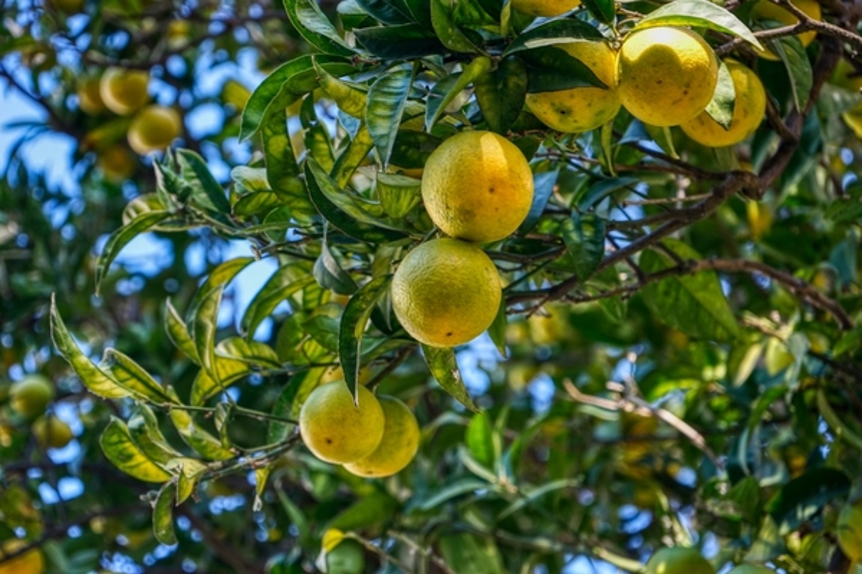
How much distance separates the camera from the citrus fruit at <446, 293>?
A) 42.5 inches B) 112.6 inches C) 69.2 inches D) 26.1 inches
A
Length of the straight line joining the ripe yellow orange at <477, 187> and the green leaf at <358, 329>?
A) 3.7 inches B) 6.1 inches
B
Guess how far the ripe yellow orange at <477, 187> is from the lens.
A) 21.4 inches B) 42.0 inches C) 10.9 inches D) 5.5 inches
B
Check which of point <401, 12> and point <805, 418> is farther from the camera.
A) point <401, 12> B) point <805, 418>
B
Please compute the straight-line distance between point <401, 12> and the citrus fruit at <446, 293>.
A) 8.0 inches B) 4.0 inches
A
